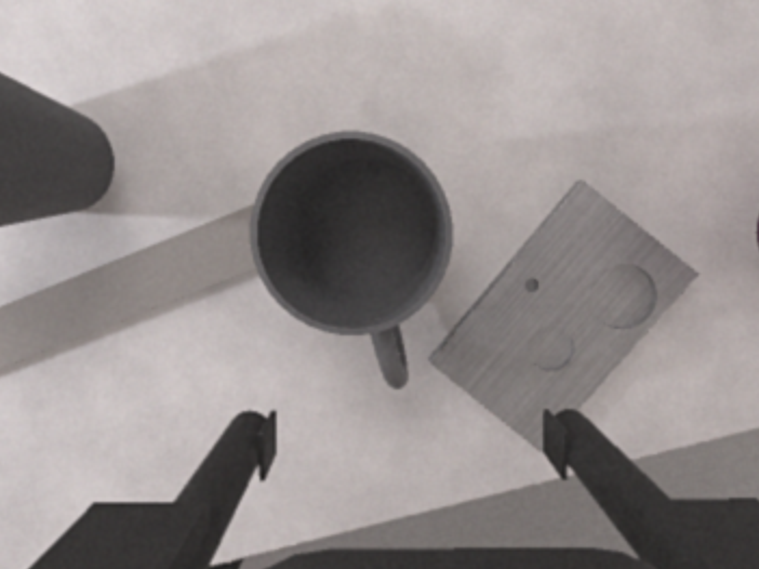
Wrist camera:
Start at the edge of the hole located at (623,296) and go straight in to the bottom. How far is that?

0.6cm

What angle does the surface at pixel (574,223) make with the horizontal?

0 deg

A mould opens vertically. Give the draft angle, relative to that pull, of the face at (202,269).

90 deg

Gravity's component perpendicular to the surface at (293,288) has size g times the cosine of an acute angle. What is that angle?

90 deg

